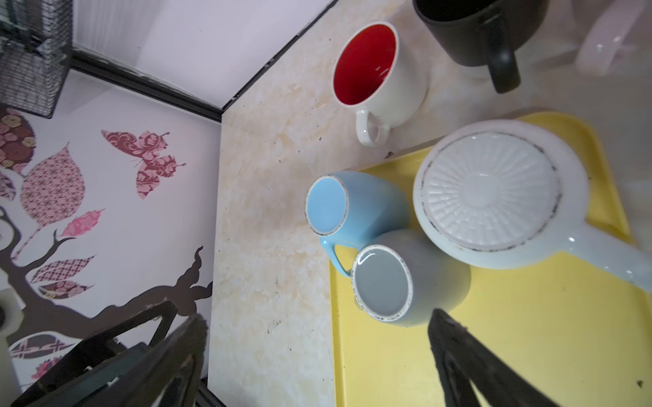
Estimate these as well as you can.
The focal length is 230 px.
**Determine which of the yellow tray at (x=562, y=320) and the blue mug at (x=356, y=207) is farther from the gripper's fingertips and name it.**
the yellow tray

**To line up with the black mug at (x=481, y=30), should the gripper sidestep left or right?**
right

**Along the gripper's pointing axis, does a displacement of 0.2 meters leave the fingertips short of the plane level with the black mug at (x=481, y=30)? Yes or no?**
no

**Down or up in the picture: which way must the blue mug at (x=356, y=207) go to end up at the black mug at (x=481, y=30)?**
up

